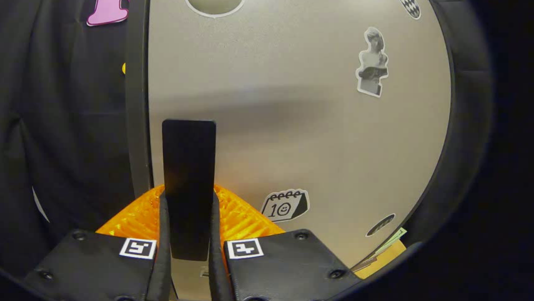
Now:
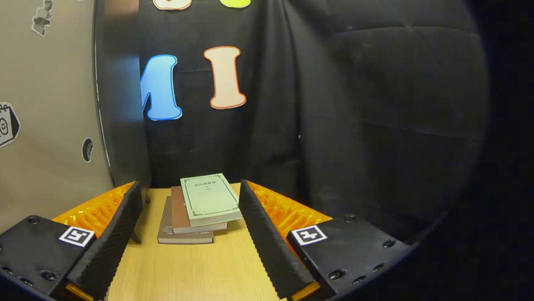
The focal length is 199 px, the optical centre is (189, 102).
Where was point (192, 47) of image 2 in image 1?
hidden
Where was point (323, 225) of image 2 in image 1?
on the gripper
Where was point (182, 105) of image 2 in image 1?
hidden
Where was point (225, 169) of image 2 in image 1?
hidden
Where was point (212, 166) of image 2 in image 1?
hidden
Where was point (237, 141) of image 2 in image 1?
hidden
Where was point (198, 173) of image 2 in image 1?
hidden
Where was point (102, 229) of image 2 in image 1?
on the gripper
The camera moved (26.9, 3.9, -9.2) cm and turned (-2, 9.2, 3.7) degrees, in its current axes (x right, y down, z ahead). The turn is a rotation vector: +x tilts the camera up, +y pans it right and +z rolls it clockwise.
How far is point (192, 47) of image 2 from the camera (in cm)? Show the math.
In image 1: hidden, so can't triangulate
Depth ≈ 78.1 cm
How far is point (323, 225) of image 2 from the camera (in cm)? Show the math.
In image 1: it moves with the camera, so can't triangulate
Depth ≈ 6.1 cm
